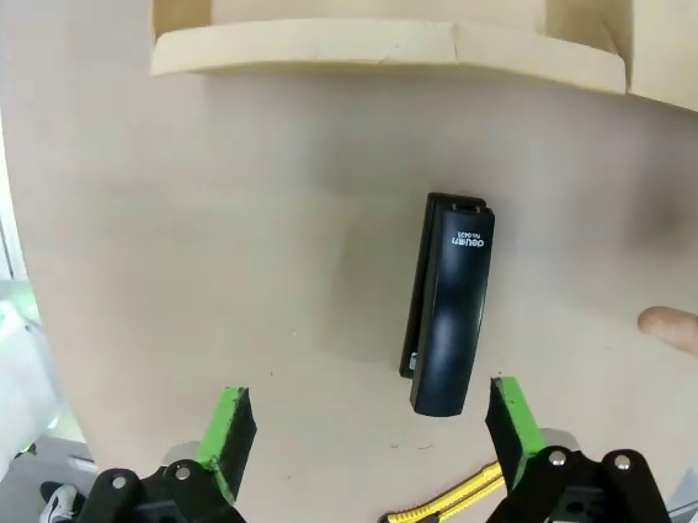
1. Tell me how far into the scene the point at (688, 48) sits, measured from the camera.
13.1 cm.
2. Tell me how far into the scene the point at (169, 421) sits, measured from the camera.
30.2 cm.
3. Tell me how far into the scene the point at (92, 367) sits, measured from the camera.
28.6 cm.
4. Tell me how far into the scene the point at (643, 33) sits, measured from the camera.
12.9 cm.
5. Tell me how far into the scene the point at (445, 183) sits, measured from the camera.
23.7 cm.
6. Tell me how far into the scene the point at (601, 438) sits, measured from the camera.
30.8 cm.
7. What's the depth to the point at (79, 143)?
22.8 cm.
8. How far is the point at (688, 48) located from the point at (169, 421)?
38.7 cm.
